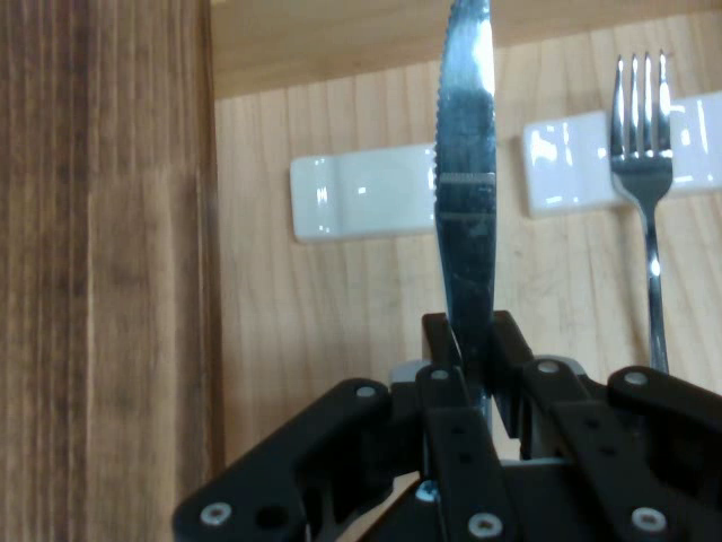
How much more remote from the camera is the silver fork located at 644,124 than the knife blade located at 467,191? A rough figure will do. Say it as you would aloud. One hundred forty-four millimetres.
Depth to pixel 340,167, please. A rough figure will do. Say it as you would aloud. Three hundred forty-nine millimetres.
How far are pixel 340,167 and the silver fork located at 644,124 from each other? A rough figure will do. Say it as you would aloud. One hundred forty-five millimetres.
